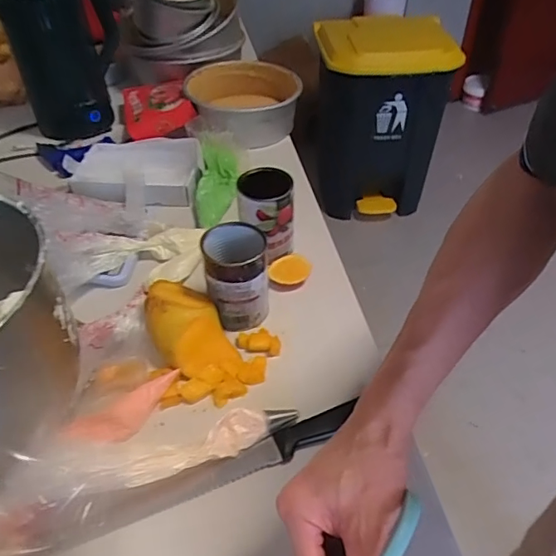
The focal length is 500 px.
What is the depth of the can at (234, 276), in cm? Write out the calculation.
Opposite edges: (230, 222), (245, 331)
Real size ≈ 12.9 cm
Size in the image = √((245 − 230)² + (331 − 222)²) = 110 px
Depth = focal length × real size / size in the image = 500 × 12.9 / 110 = 58.6 cm
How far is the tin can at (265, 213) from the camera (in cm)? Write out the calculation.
Opposite edges: (268, 167), (268, 263)
Real size ≈ 12.8 cm
Size in the image = 263 − 167 = 96 px
Depth = focal length × real size / size in the image = 500 × 12.8 / 96 = 66.7 cm
